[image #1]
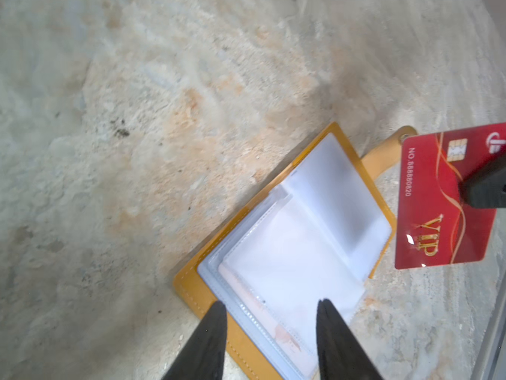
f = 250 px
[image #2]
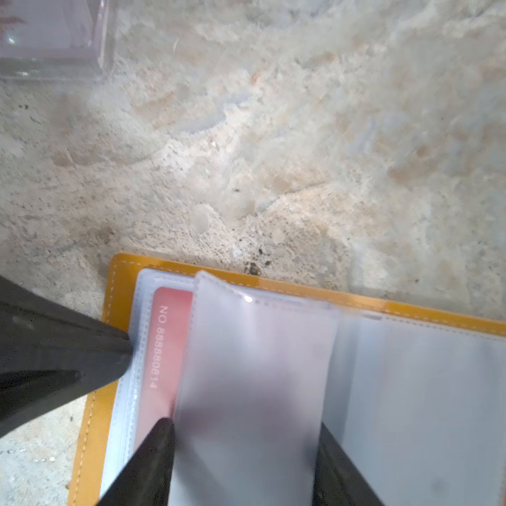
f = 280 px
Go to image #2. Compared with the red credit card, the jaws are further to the right in the image.
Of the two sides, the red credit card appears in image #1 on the right.
